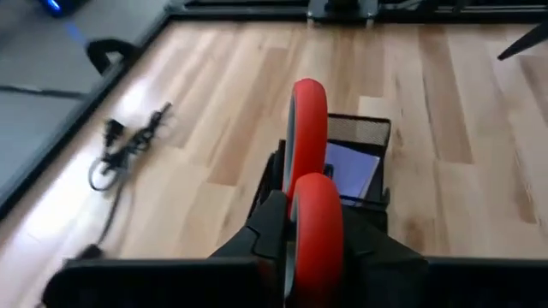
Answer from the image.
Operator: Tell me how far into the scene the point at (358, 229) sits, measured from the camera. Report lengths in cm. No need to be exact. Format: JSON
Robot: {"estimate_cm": 7}
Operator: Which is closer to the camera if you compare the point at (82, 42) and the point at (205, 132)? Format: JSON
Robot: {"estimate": "point at (205, 132)"}
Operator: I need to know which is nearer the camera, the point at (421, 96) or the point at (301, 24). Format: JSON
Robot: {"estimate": "point at (421, 96)"}
